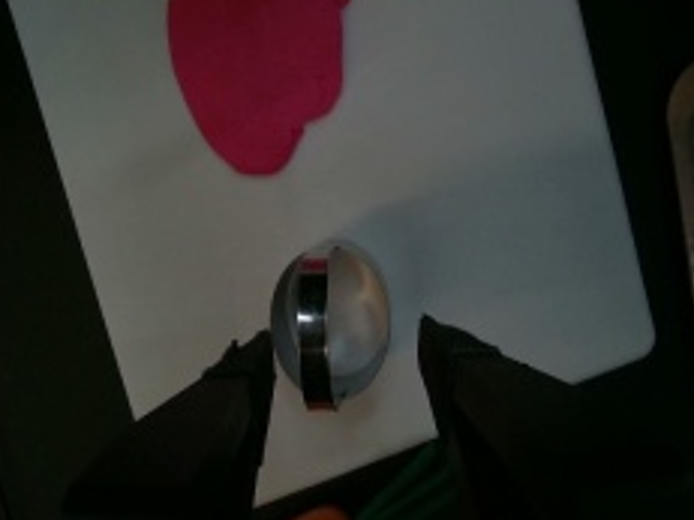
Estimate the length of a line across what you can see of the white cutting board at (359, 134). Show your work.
True size ≈ 28.0 cm
Edges: (75, 221), (590, 65)
Size in the image = √((590 - 75)² + (221 - 65)²) = 538 px
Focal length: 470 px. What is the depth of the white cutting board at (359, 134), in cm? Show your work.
Depth = focal length × true size / size in the image = 470 × 28.0 / 538 = 24.5 cm
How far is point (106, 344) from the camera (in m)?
0.276
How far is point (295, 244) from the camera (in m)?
0.253
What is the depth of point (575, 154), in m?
0.227
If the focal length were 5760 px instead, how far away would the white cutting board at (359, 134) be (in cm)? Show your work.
Depth = focal length × true size / size in the image = 5760 × 28.0 / 538 = 299.8 cm
